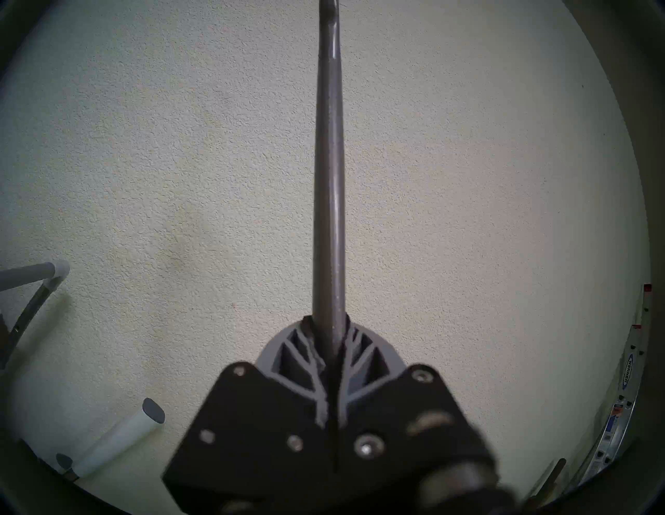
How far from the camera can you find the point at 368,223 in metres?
0.33

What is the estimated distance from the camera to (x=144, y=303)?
247 mm

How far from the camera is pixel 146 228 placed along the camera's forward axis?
0.811ft

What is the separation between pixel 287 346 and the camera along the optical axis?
91 mm

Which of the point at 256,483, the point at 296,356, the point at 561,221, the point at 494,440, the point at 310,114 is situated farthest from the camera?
the point at 561,221

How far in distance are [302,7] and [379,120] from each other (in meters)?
0.20

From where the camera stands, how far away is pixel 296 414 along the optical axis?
0.06 metres

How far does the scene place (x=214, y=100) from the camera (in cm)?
26.7

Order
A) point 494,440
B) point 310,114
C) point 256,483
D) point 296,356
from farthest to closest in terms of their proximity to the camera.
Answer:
point 494,440 → point 310,114 → point 296,356 → point 256,483

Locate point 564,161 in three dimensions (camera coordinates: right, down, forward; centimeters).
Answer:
(56.9, -21.9, 50.5)

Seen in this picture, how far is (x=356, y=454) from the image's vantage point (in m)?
0.05

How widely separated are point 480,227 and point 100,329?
1.770ft

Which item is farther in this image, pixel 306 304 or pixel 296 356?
pixel 306 304

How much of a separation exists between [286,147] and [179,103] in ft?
0.42

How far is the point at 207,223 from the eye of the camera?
26.9 cm

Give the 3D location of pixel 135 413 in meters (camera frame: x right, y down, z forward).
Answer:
(-0.190, 0.159, 0.207)

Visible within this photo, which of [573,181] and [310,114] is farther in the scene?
[573,181]

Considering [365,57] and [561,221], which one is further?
[561,221]

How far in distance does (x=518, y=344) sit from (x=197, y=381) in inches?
21.86

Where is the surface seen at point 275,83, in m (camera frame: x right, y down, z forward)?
(-0.066, -0.207, 0.290)

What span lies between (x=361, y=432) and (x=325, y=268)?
0.06 metres

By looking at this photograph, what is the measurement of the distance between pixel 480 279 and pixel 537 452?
0.63 m

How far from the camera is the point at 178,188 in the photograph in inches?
10.14
